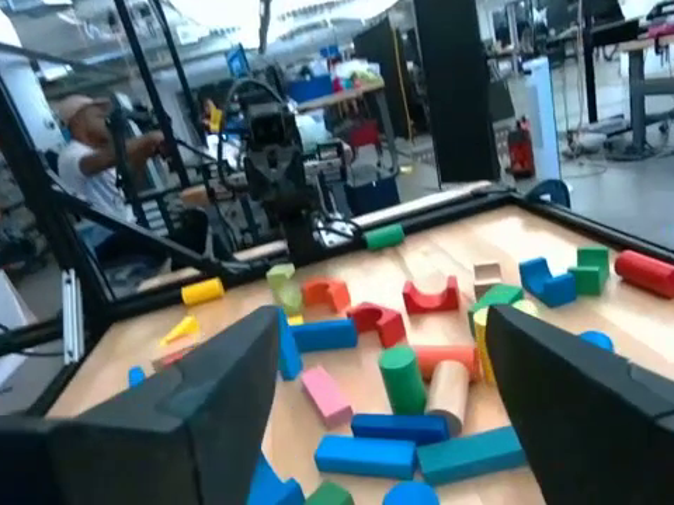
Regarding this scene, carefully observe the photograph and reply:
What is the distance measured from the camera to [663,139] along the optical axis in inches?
142.87

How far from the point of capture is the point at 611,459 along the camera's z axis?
6.5 cm

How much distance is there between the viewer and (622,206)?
2.821 metres

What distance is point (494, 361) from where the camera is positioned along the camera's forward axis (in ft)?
0.334

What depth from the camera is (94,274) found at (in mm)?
752

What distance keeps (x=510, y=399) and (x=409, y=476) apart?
0.251 metres

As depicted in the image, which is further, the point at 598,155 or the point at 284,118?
the point at 598,155

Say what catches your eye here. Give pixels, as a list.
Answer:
- person [101,133]

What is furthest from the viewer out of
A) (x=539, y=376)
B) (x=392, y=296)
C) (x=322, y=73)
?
(x=322, y=73)

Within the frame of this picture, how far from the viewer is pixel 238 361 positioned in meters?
0.075

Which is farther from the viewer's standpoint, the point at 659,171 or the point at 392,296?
the point at 659,171

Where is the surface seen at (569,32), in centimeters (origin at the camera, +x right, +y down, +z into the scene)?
(176.0, -166.5, 343.1)

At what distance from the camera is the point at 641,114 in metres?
3.493

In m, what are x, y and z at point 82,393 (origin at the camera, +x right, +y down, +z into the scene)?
(-0.314, 0.174, 0.559)

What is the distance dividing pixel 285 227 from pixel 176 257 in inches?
7.48

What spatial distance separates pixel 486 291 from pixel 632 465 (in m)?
0.453

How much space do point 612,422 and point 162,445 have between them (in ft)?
0.199

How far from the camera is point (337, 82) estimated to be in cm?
278.9
